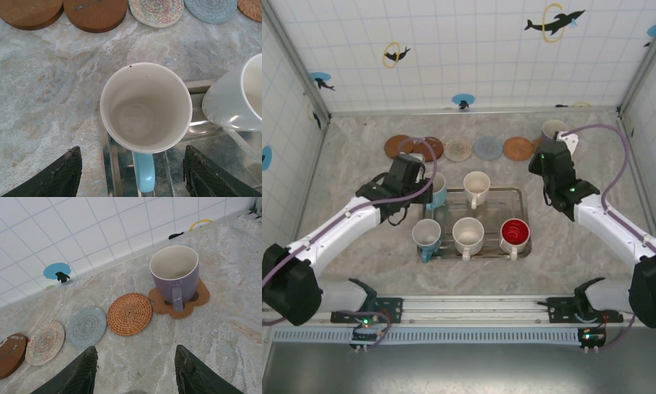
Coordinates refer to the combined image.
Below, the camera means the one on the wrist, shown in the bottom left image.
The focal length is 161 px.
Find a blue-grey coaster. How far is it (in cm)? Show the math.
Pixel: (86, 326)
Edge pixels: (71, 343), (103, 311)
Size in pixels = sqrt((103 - 71)^2 + (343 - 311)^2) = 45 px
Physical size: about 10.1 cm
Distance = focal length * physical size / size in pixels = 161 * 10.1 / 45 = 36.1 cm
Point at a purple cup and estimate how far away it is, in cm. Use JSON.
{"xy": [175, 275], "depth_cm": 36.3}
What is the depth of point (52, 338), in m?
0.38
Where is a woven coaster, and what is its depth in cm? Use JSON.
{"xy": [129, 314], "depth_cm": 35.7}
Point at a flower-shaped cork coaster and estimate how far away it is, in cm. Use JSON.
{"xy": [192, 301], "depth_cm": 32.4}
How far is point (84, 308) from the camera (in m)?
0.41
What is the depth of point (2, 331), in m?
0.47
